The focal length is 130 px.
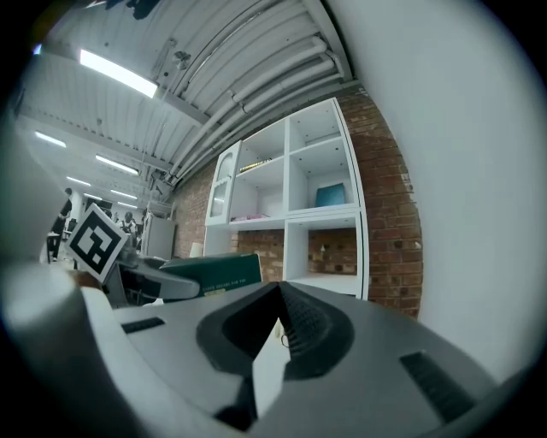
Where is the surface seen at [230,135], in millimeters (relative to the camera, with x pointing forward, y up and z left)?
(1510, 1101, 613)

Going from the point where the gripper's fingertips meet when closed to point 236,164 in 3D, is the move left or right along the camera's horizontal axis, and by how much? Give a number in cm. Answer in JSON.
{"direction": "left", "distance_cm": 27.2}

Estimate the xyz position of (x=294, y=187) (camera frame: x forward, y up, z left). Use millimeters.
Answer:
(606, 143, -88)

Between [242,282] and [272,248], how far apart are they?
0.733m

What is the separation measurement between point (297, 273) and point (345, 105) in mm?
1315

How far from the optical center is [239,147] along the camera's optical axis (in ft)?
2.893

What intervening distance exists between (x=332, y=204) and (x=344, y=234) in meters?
0.193

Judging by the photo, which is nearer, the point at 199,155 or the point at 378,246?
the point at 378,246

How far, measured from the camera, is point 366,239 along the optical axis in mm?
351

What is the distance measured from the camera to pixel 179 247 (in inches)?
83.71

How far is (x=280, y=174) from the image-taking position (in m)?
0.782

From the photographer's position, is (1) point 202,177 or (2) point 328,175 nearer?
(2) point 328,175

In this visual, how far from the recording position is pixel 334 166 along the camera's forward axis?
2.128ft

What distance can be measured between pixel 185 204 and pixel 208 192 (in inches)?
40.83

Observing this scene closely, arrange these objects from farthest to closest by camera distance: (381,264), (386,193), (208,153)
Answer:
1. (208,153)
2. (386,193)
3. (381,264)

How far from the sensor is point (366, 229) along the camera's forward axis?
357 mm

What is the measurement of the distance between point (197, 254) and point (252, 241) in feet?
2.764

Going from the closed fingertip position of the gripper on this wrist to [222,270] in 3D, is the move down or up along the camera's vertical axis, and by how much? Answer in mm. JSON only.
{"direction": "down", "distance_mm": 28}

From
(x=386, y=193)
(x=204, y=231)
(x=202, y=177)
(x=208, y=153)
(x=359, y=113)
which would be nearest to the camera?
(x=386, y=193)

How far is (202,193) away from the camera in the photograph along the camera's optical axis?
1908 millimetres

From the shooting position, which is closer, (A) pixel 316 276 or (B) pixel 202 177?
(A) pixel 316 276

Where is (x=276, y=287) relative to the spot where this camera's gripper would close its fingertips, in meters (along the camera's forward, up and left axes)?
(-0.008, -0.005, -0.007)

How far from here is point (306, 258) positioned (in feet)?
2.140

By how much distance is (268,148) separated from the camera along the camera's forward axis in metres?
0.962

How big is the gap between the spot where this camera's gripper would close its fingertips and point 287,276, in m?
0.419

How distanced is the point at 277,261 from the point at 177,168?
3.070 meters

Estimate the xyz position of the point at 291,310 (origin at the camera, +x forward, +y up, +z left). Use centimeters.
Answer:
(8.5, -7.0, -1.1)
